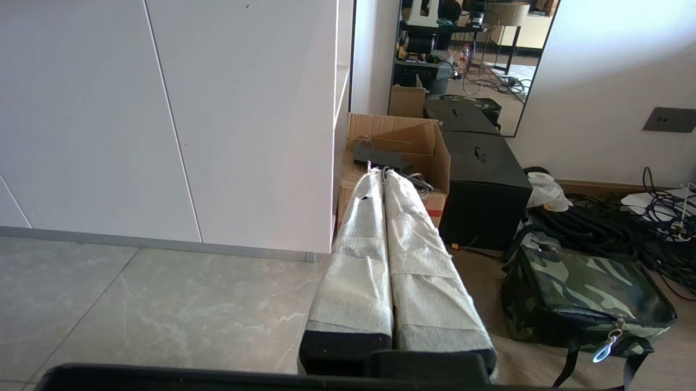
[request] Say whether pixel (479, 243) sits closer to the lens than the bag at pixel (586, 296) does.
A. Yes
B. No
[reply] B
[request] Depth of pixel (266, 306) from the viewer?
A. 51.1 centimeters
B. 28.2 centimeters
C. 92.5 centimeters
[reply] C
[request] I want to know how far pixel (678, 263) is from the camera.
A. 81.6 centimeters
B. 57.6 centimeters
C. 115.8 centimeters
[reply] C
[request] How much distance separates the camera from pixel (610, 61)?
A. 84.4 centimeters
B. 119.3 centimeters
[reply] B
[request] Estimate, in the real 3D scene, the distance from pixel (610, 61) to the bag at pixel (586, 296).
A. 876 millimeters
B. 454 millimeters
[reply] A
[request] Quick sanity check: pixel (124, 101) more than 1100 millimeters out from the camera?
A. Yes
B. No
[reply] B
